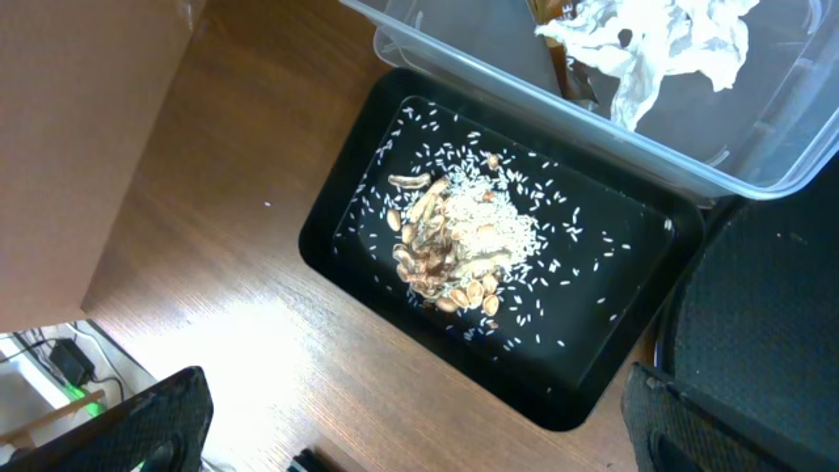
how far left right up down to get on the shallow black tray at pixel (566, 391)
A) 4.6 inches left, 7.3 inches up
B) 4.6 inches right, 7.3 inches down
C) 4.6 inches left, 7.3 inches down
D) 4.6 inches right, 7.3 inches up
B
How far forward, along the gripper's axis, is the shallow black tray at pixel (566, 391) from the tips of the jaws?
A) 10.8 inches
B) 7.0 inches
B
